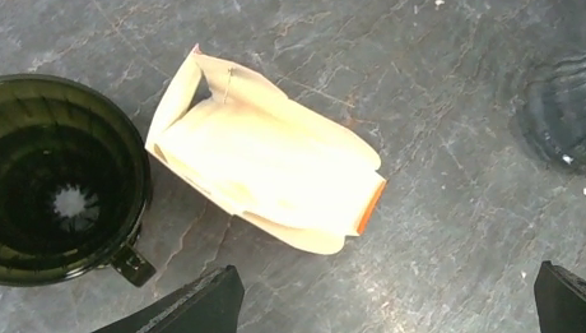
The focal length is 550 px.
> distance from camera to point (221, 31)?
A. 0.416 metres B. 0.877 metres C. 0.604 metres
A.
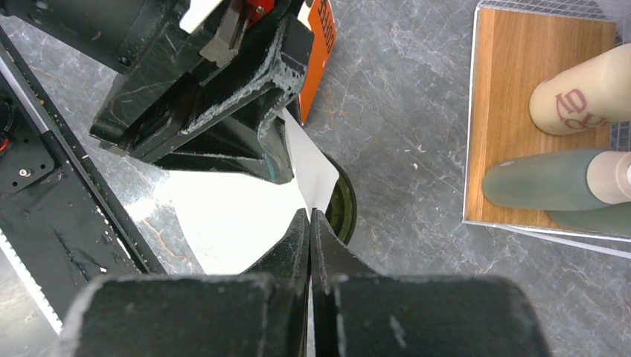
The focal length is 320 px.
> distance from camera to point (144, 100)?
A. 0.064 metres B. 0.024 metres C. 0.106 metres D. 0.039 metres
C.
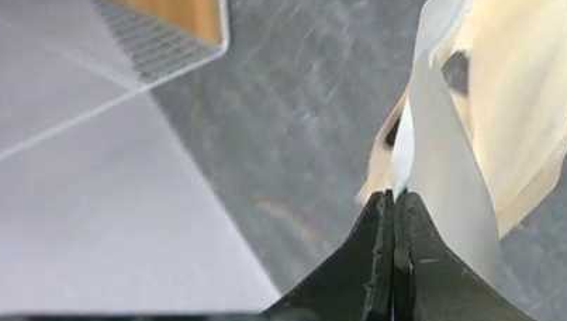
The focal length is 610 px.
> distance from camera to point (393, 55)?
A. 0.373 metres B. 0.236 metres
A.
